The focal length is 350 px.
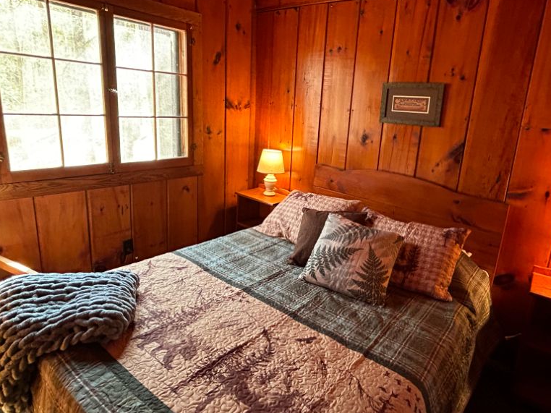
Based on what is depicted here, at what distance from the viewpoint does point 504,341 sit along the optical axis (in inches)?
79.5

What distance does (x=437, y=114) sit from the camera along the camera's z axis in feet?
6.75

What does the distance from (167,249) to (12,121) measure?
132cm

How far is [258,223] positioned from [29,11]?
215cm

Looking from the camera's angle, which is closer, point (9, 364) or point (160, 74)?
point (9, 364)

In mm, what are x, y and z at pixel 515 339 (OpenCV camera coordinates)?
(1439, 794, 1988)

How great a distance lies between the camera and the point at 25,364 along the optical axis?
126 centimetres

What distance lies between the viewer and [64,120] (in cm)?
220

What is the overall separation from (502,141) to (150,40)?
7.80 feet

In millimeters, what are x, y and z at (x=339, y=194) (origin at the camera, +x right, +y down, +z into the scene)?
(489, -90, 2579)

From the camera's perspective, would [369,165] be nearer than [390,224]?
No

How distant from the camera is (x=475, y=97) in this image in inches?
75.5

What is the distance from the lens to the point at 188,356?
1281 millimetres

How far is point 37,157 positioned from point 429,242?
7.53 ft

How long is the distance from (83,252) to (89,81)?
1.12 metres

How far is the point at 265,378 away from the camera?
46.6 inches

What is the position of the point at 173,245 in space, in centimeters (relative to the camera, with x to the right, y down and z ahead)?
(-82, 31, 293)

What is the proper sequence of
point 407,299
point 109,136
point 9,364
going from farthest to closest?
point 109,136, point 407,299, point 9,364

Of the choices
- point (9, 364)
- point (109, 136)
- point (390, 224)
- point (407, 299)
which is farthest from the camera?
point (109, 136)

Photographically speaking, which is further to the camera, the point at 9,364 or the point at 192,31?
the point at 192,31

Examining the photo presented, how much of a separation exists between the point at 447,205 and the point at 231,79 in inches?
79.1

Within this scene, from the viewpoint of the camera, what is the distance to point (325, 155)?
8.92ft

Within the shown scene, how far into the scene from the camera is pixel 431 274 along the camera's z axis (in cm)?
170
